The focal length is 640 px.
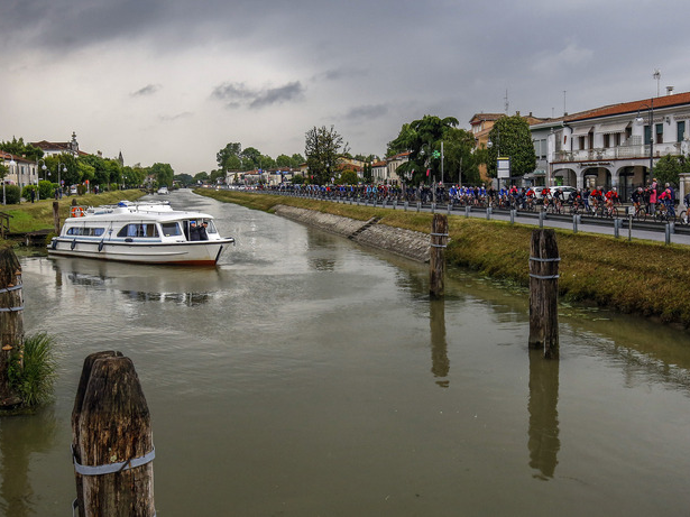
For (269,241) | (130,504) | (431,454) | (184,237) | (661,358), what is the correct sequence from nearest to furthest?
(130,504) < (431,454) < (661,358) < (184,237) < (269,241)

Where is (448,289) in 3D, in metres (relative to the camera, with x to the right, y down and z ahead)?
(3.97, 1.21, 24.68)

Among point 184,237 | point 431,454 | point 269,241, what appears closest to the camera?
point 431,454

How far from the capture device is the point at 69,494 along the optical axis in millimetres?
9050

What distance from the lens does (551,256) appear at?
14363 mm

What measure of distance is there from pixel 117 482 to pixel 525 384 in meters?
10.1

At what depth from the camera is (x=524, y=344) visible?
1636cm

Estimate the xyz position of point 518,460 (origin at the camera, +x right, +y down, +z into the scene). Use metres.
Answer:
(2.69, 3.13, 9.93)

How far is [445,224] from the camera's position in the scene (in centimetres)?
2258

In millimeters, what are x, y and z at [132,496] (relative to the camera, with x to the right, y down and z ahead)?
(-1649, 1850, 4990)

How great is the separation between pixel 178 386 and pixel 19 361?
3041 mm

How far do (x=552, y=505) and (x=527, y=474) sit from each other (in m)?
0.89

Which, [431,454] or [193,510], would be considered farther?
[431,454]

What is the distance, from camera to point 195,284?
27365 mm

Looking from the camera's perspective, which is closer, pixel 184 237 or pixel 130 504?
pixel 130 504

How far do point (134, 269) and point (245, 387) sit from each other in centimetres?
2057

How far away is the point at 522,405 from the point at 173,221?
24.3m

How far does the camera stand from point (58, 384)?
44.4 feet

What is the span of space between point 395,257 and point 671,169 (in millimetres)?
21059

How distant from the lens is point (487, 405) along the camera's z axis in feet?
40.1

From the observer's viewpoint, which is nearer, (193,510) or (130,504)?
(130,504)

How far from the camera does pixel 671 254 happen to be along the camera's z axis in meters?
18.8

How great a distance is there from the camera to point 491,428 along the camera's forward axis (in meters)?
11.1
